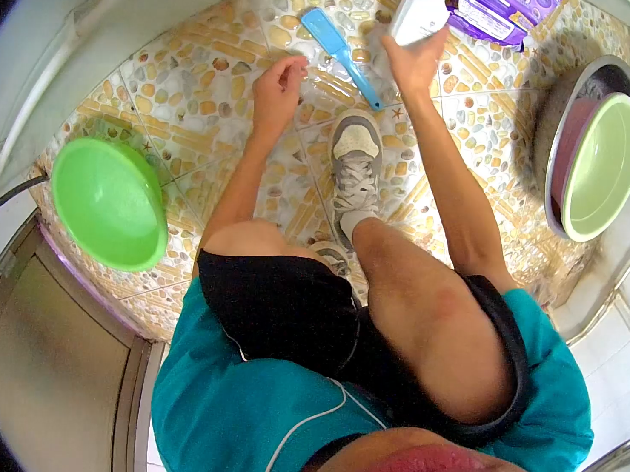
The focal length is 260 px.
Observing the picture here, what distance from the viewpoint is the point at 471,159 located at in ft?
1.69

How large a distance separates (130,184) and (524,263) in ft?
4.17

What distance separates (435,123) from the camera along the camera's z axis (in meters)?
0.29

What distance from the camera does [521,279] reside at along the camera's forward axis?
0.82m

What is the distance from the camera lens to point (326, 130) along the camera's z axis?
1.582ft

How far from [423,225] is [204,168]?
0.54 m

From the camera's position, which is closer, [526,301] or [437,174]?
[526,301]

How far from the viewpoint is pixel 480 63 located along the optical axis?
0.36m

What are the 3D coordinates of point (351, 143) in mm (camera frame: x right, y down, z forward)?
(62, -164, 440)

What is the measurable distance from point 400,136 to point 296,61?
0.26 metres

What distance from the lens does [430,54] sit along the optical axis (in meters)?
0.28

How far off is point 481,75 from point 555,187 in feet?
1.04

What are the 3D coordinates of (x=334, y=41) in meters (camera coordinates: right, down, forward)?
(0.023, -0.316, 0.339)

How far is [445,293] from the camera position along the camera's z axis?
0.19 metres

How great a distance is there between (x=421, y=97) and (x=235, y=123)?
341 mm

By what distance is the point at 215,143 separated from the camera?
0.48m

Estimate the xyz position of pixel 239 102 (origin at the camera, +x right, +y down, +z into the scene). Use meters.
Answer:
(-0.149, -0.249, 0.434)

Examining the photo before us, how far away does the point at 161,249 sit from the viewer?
48.6 cm

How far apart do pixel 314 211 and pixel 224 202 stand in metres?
0.27
